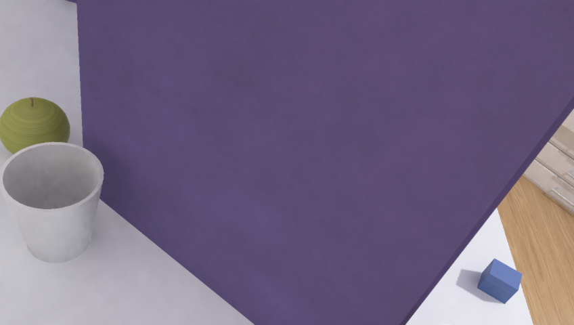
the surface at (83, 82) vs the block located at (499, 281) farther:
the block located at (499, 281)
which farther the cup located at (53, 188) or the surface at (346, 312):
the cup located at (53, 188)
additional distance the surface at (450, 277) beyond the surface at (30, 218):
15 centimetres
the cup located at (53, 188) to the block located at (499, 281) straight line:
44 centimetres
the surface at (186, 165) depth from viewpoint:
41 centimetres
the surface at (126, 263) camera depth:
48 centimetres
